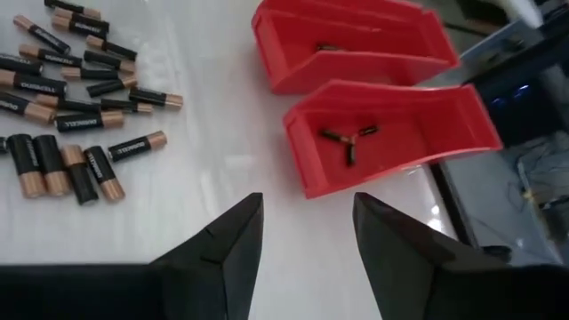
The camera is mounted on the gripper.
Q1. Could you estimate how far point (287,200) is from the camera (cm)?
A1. 32.4 cm from the camera.

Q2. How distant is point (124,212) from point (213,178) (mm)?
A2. That's roughly 85 mm.

